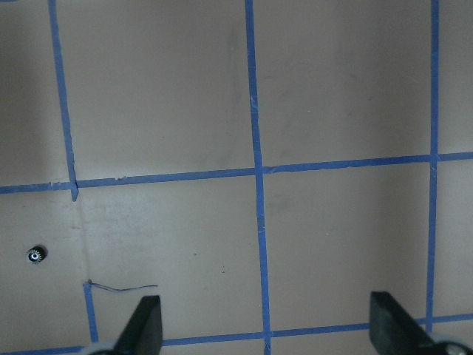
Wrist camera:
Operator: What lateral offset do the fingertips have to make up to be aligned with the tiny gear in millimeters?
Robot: Left: 286 mm.
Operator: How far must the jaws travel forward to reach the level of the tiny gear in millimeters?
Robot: Around 299 mm.
